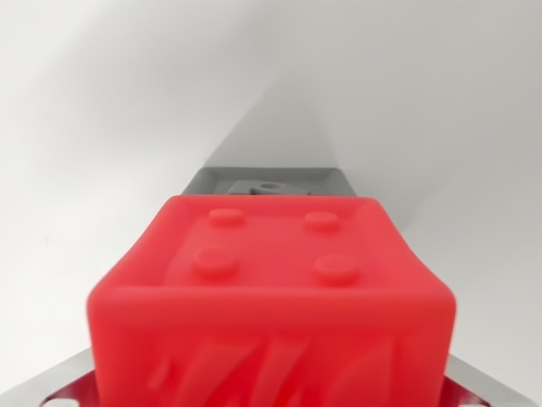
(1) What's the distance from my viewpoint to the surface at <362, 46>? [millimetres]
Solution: About 150 millimetres from the camera.
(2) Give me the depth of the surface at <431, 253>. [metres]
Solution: Estimated at 0.172 metres.
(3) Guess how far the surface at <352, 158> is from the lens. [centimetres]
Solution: The depth is 16.1 centimetres.
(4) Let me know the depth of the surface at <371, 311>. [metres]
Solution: Depth: 0.067 metres.
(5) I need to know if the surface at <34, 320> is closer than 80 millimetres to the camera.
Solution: no
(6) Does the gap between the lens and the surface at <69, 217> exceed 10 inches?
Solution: no
